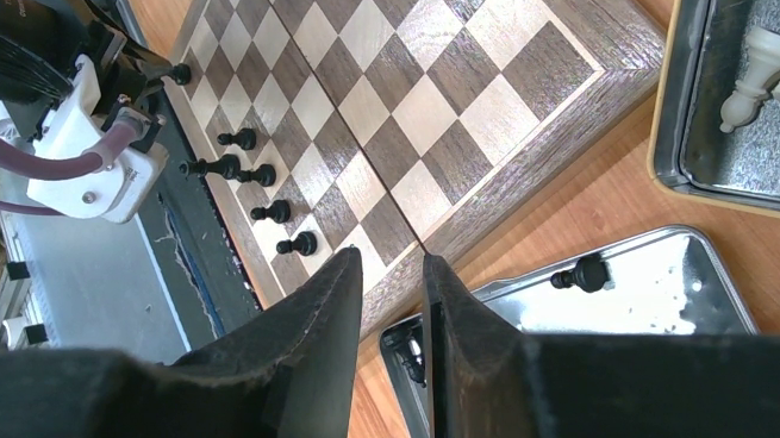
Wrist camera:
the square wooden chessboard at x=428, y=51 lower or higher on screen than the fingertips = higher
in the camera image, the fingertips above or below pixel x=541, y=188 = below
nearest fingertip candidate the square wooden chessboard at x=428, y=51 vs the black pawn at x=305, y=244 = the square wooden chessboard
